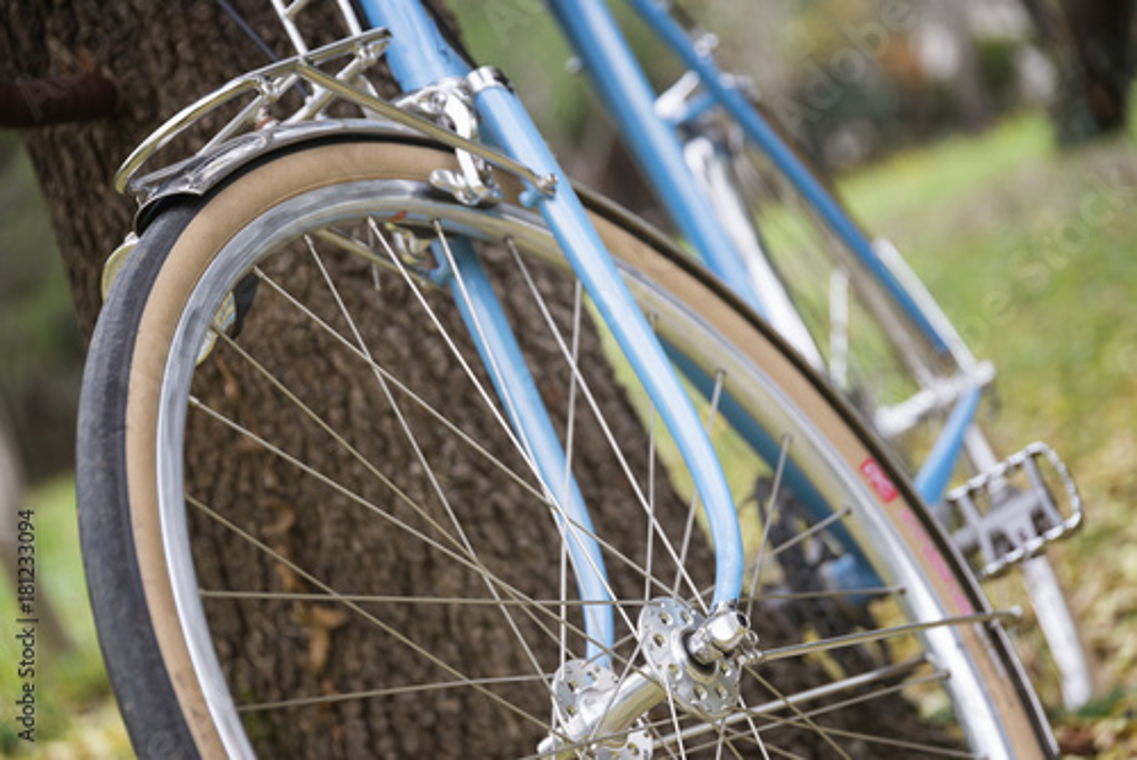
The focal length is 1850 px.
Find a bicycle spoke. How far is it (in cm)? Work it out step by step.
Position in the image: (424, 460)
Edges: (305, 237), (551, 692)
Apparent size = sqrt((551 - 305)**2 + (692 - 237)**2) = 517 px
True size ~ 25.8 cm
Distance = focal length * true size / apparent size = 1850 * 25.8 / 517 = 92.3 cm
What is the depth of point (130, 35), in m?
1.286
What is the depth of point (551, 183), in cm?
101.3
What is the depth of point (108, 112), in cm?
128.5
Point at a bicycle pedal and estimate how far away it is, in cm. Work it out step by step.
Position in the image: (1015, 510)
Edges: (960, 549), (1067, 472)
Apparent size = sqrt((1067 - 960)**2 + (549 - 472)**2) = 132 px
True size ~ 9.8 cm
Distance = focal length * true size / apparent size = 1850 * 9.8 / 132 = 137.3 cm
